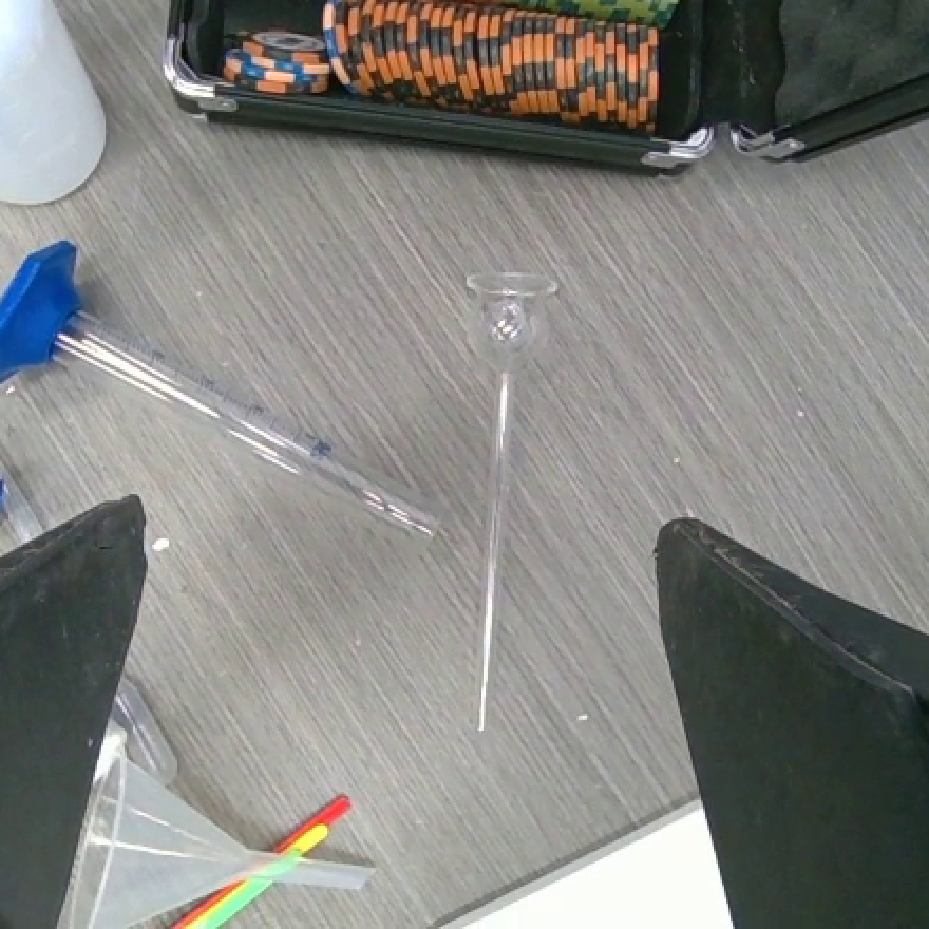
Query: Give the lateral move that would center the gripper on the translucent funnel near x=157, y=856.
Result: Left by 9 centimetres
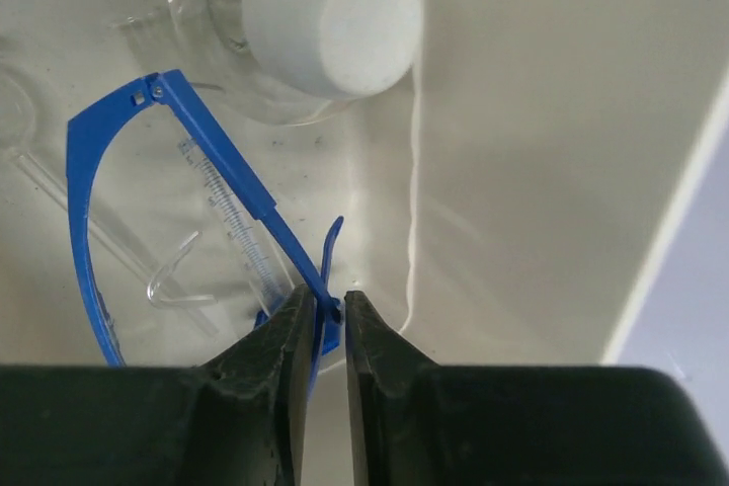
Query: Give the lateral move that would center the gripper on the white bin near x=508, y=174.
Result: Right by 6 centimetres
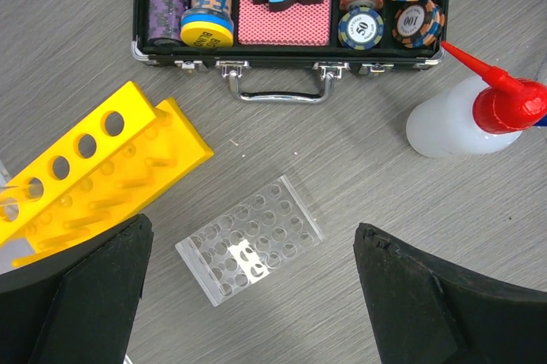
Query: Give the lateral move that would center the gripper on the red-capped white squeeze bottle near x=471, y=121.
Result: Right by 15 centimetres
